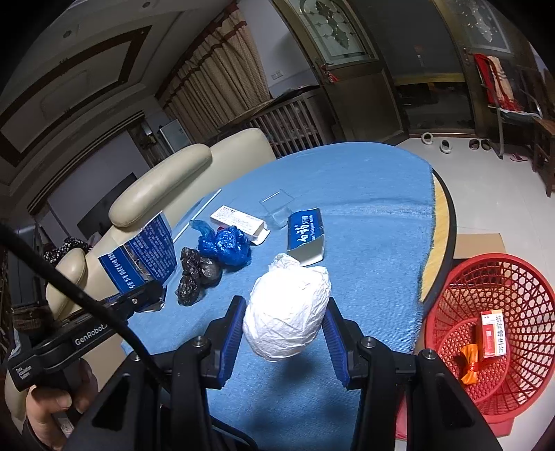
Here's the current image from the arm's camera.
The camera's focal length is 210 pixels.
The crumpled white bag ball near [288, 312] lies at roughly 100 mm from the camera.
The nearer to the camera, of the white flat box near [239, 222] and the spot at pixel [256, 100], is the white flat box near [239, 222].
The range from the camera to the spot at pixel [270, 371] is 203 mm.
